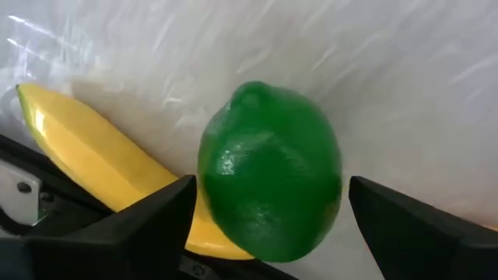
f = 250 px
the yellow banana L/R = Left
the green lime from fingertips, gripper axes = 0 cm left, 1 cm up, 1 cm back
